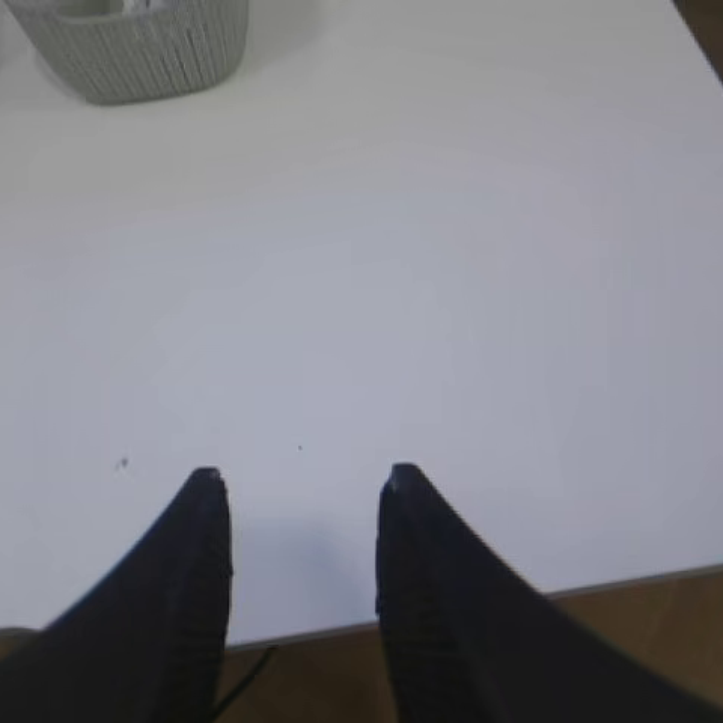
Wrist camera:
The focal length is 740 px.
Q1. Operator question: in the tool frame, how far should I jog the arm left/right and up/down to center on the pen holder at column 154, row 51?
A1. You'd move 3.3 in to the left and 1.6 in up.

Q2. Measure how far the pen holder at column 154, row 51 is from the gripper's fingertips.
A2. I'd put it at 16.5 in.

